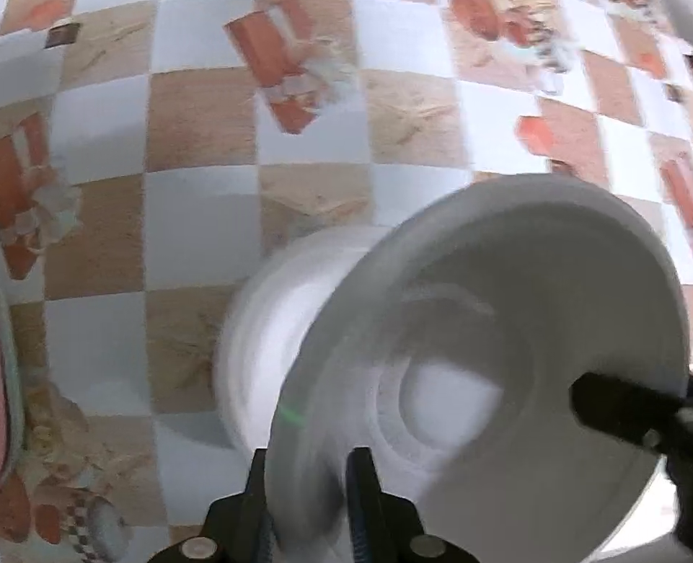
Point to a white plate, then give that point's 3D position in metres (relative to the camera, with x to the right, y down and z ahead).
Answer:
(501,364), at (0.054, 0.027, 0.146)

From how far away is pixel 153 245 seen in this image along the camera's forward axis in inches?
8.26

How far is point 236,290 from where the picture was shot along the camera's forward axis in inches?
8.53

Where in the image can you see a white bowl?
(277, 307)

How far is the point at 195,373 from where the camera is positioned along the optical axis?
208 millimetres

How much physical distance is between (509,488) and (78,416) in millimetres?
208

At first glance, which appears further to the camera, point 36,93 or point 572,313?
point 36,93

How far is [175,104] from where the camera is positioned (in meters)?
0.219

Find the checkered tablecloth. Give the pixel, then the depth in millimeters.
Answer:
(205,40), 226 millimeters

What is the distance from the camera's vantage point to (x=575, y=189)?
0.310 ft

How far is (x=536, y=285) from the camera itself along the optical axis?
0.138 meters

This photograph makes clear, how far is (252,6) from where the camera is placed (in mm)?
234

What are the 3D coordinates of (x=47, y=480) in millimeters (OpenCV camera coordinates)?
(-163, 104, 184)

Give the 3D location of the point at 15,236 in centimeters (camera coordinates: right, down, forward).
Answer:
(-17.9, -3.3, 19.4)

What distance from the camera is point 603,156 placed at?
0.277 m

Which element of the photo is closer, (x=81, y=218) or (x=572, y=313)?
(x=572, y=313)

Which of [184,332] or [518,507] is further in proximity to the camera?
[184,332]

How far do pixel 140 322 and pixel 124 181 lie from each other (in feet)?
0.250

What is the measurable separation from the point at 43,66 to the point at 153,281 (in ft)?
0.537

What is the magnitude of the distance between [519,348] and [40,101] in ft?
0.916
